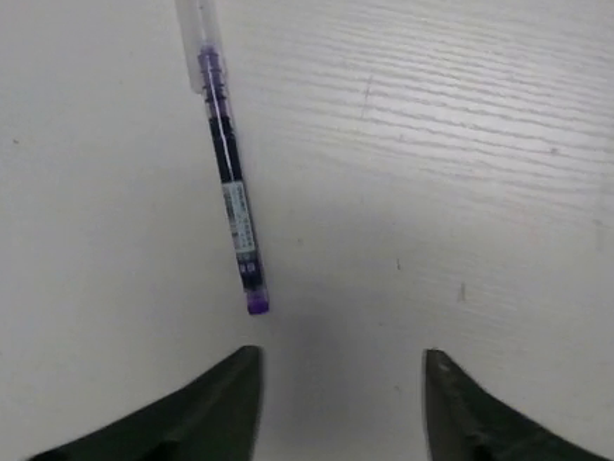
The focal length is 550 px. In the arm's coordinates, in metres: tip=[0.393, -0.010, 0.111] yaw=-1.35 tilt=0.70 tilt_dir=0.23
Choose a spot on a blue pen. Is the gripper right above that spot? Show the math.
Blue pen: at (194, 0)
Going straight down, the gripper lands at: (353, 293)
Offset right in the picture ≈ -0.066 m
Offset up in the picture ≈ 0.123 m
Picture right, in the arm's axes = (cos(yaw), sin(yaw)) = (cos(-1.35), sin(-1.35)) = (0.219, -0.976)
Picture up, in the arm's axes = (-sin(yaw), cos(yaw)) = (0.976, 0.219)
Move = offset right × picture right + offset up × picture up = -0.066 × (0.219, -0.976) + 0.123 × (0.976, 0.219) = (0.106, 0.091) m
New position = tip + move = (0.393, -0.010) + (0.106, 0.091) = (0.499, 0.081) m
Length of the move = √(0.106² + 0.091²) = 0.140 m
Lined up (within 0.02 m)? 0.140 ≥ 0.02, so no
